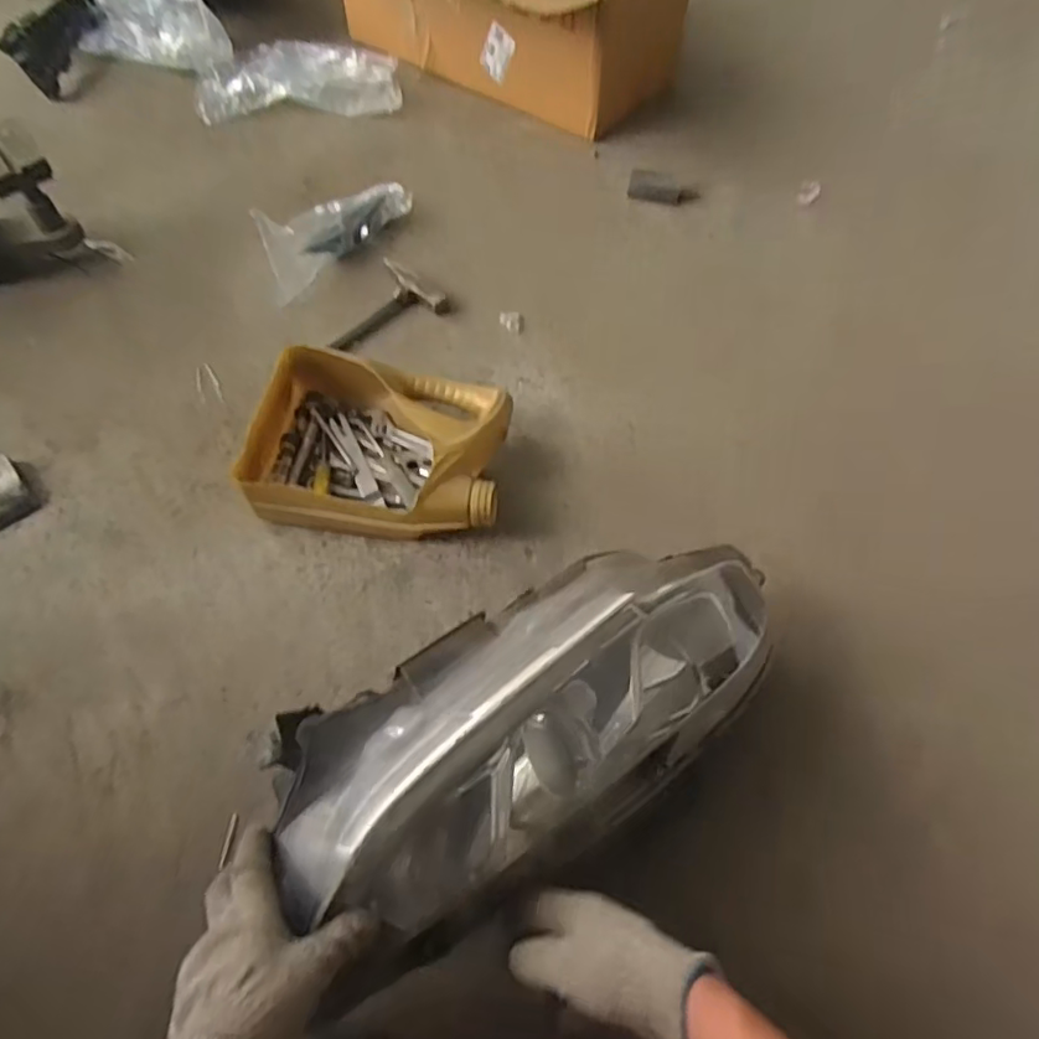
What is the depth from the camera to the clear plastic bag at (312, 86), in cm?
131.0
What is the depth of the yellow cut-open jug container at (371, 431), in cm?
83.4
